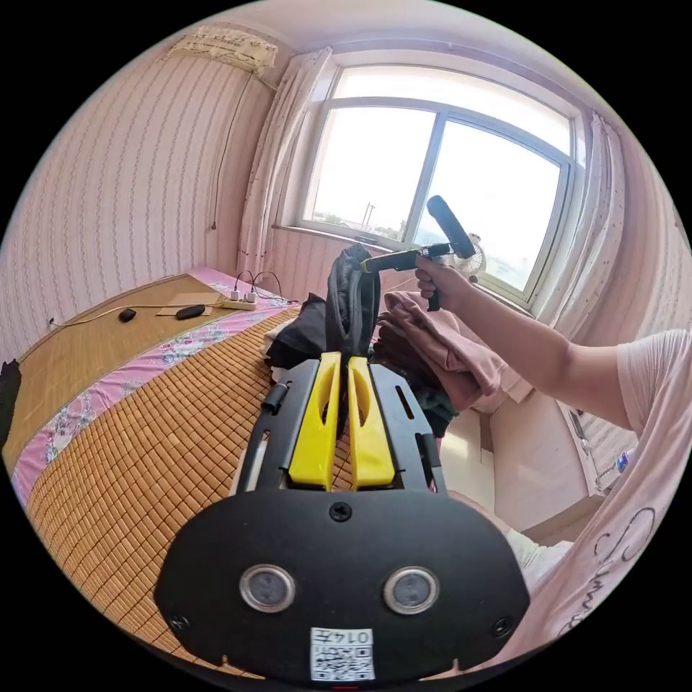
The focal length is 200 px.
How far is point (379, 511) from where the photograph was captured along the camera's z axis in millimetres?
47

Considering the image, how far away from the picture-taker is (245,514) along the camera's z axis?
0.043 metres

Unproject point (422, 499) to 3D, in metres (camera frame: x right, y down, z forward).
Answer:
(0.022, 0.044, 0.049)

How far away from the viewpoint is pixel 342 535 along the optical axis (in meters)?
0.041

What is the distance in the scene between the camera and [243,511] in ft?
0.142

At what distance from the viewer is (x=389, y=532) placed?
0.041m

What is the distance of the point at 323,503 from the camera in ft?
0.159

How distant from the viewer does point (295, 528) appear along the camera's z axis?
4.1 cm

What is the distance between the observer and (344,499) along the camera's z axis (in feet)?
0.163

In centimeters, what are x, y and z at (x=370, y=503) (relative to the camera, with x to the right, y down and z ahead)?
(0.6, 4.3, 4.9)

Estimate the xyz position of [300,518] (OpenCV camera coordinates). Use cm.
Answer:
(-1.3, 4.6, 4.4)

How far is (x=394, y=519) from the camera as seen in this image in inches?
1.75
